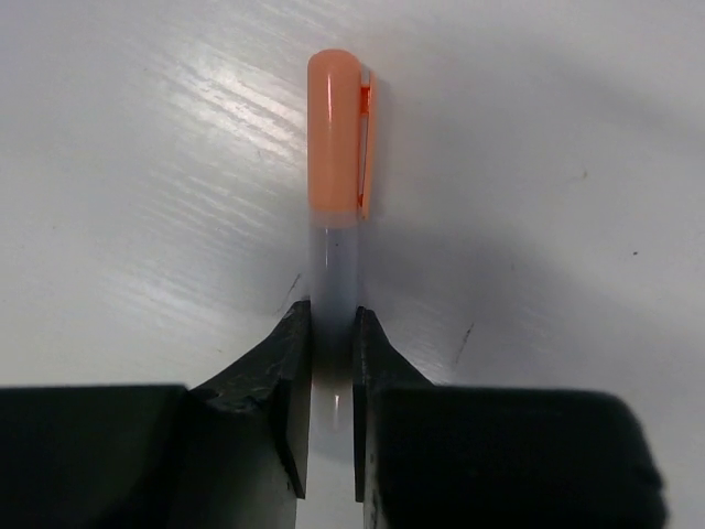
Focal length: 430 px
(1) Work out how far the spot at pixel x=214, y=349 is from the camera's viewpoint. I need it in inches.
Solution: 6.2
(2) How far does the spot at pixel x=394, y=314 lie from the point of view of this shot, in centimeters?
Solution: 15.2
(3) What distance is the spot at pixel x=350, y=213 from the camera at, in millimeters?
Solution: 121
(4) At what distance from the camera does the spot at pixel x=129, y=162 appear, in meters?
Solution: 0.137
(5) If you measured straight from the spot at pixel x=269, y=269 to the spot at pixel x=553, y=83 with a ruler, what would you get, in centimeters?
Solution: 10.7
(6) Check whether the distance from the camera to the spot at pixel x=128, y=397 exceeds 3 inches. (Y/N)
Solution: N.
